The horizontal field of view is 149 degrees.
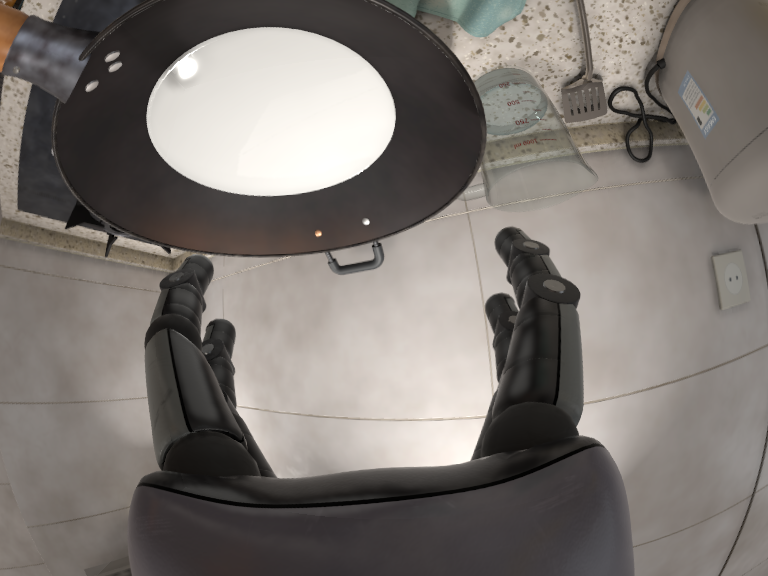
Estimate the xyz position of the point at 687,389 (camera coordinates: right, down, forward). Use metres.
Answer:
(0.444, 0.148, 0.246)

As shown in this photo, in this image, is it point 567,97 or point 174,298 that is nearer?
point 174,298

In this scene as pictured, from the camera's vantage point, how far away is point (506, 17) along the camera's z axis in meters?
0.17

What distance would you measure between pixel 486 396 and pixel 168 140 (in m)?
0.48

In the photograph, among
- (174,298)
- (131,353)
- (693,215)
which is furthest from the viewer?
(131,353)

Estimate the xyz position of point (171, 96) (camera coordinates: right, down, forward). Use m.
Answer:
(-0.166, -0.150, 0.153)

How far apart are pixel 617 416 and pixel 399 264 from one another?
405 mm

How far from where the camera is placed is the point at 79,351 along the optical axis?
42.4 centimetres

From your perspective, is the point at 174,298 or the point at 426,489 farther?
the point at 174,298

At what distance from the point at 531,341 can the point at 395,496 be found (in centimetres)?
4.6

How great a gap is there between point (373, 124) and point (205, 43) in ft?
0.53

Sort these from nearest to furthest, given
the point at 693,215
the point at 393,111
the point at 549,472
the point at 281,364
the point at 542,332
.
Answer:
the point at 549,472 < the point at 542,332 < the point at 393,111 < the point at 693,215 < the point at 281,364

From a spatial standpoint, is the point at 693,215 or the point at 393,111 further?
the point at 693,215

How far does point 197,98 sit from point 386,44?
152 millimetres

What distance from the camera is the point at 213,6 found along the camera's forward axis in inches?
3.03

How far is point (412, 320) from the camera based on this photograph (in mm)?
434

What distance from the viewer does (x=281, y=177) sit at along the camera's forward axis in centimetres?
30.8

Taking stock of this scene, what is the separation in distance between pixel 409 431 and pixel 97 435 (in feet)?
2.49

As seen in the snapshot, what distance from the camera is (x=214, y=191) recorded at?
30.1 centimetres

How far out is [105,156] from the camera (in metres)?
0.15

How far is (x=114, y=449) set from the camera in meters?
0.44

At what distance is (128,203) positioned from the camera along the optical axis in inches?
8.37

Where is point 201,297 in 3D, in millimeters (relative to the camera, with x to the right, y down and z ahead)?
(-73, 4, 102)
